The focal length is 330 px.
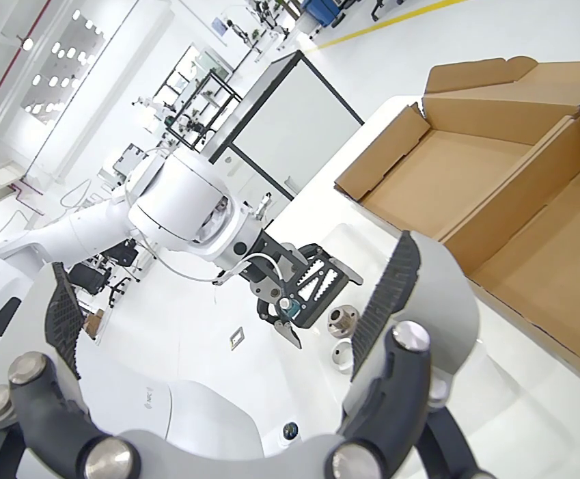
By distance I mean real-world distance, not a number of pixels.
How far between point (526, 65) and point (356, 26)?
408.7 centimetres

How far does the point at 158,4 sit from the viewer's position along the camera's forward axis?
5.019 metres

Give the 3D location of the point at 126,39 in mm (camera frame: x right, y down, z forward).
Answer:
(-2716, -3322, 5057)

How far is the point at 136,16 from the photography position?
499.7cm

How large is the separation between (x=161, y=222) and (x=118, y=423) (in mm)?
270

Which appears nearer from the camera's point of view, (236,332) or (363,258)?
(363,258)

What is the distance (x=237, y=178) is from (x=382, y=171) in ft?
1.835

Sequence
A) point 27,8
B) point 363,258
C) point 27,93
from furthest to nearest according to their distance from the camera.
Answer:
point 27,93 > point 27,8 > point 363,258

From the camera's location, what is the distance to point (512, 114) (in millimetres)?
496

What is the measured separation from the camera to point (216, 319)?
238.0cm

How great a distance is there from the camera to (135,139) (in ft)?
18.059

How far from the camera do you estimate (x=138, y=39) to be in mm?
5099

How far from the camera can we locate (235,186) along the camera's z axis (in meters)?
1.119

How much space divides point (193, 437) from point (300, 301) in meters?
0.297

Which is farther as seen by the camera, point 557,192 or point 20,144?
point 20,144

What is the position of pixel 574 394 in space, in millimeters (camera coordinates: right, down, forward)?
(247, 135, 301)

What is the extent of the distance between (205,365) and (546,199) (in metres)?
2.104

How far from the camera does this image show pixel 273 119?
3.570ft

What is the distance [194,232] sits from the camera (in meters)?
0.352

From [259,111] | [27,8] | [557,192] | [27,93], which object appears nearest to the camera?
[557,192]

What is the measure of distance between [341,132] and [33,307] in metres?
1.202

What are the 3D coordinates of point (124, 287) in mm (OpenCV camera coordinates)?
(-2231, 647, 4094)
